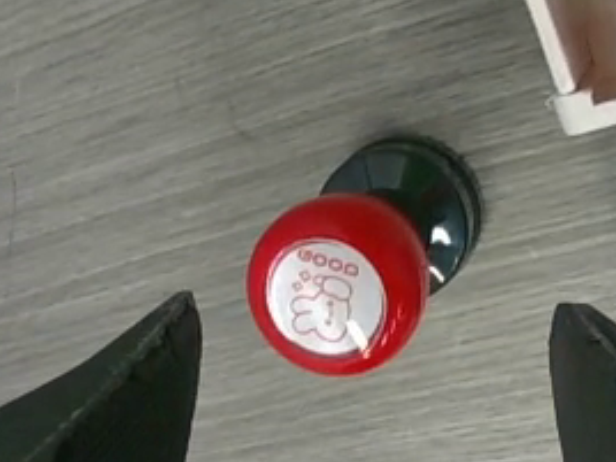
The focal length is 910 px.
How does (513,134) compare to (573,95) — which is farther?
(513,134)

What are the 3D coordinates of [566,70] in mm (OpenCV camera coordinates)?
(40, -25, 134)

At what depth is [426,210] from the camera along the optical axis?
21.2 cm

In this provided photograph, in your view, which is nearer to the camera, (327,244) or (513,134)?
(327,244)

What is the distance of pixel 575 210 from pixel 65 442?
0.167 metres

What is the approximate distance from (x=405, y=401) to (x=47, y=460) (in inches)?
7.12

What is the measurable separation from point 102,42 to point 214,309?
8.2cm

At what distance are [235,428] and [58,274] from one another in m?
0.071

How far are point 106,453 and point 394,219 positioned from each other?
9.0 centimetres

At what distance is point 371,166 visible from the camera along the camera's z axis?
22.2 centimetres

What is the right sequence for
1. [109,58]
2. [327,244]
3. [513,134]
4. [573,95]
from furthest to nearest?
[109,58], [513,134], [327,244], [573,95]

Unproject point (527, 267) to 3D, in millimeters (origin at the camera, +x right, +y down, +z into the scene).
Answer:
(58, 10, 235)

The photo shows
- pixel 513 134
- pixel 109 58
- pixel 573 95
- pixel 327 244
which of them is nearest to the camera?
pixel 573 95

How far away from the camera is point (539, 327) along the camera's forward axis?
0.238 m

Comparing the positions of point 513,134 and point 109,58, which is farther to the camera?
point 109,58

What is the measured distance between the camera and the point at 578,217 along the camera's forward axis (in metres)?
0.227

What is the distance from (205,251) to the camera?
0.869 ft

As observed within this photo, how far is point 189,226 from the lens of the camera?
10.41 inches

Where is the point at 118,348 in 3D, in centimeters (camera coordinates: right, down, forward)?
(-2.4, 1.5, 12.2)

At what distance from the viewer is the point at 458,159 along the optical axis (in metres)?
0.232

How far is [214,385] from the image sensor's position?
275mm

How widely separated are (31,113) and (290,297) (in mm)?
132

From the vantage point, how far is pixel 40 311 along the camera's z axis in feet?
0.949
